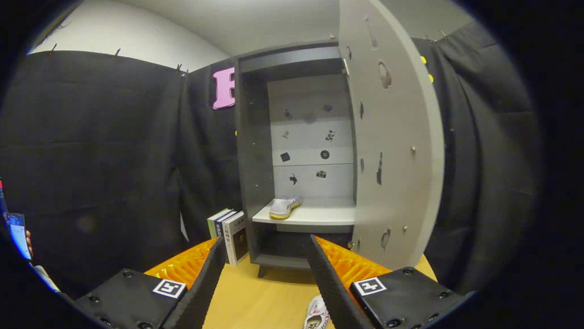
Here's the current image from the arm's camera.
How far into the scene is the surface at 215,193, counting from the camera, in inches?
The depth is 40.6in.
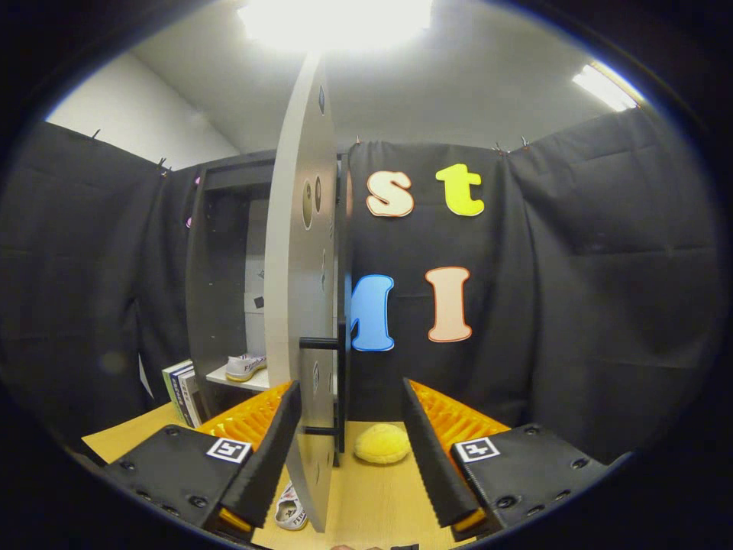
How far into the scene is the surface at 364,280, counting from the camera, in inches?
The depth is 34.2in.
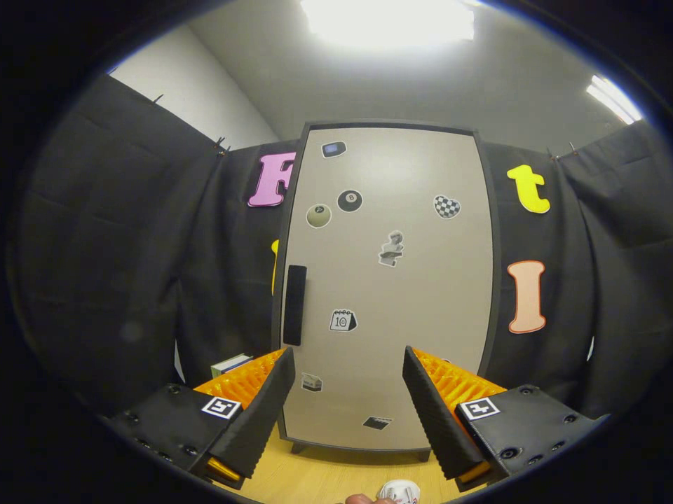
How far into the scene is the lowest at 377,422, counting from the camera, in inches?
The depth is 12.5in.
